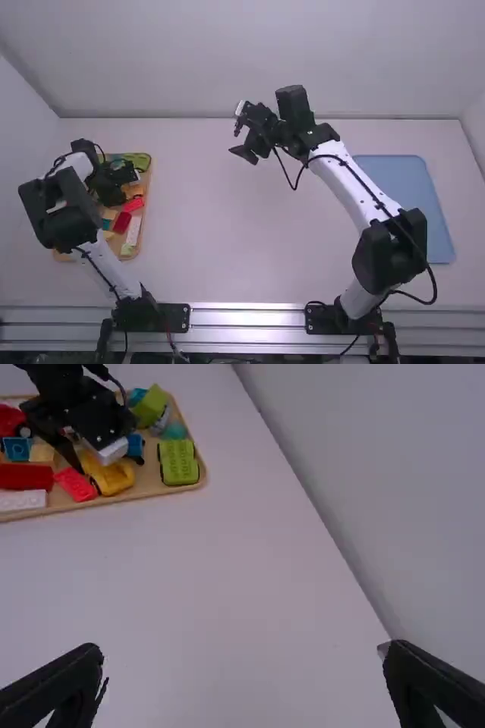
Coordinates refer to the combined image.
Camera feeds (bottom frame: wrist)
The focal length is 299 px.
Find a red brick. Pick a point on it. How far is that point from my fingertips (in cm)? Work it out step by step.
Where the fingertips would meet: pixel (245, 658), depth ≈ 9.5 cm
Red brick: pixel (74, 483), depth ≈ 43.5 cm
Forward = object depth - fingertip depth = 43.5 - 9.5 = 34.0 cm
Right of the fingertips ≈ -25.0 cm
Down from the fingertips ≈ -13.2 cm
Total distance = sqrt(forward^2 + right^2 + down^2) = sqrt(34.0^2 + (-25.0)^2 + (-13.2)^2) = 44.2 cm
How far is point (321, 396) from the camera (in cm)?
49.1
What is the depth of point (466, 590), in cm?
33.6
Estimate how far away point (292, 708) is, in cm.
34.7
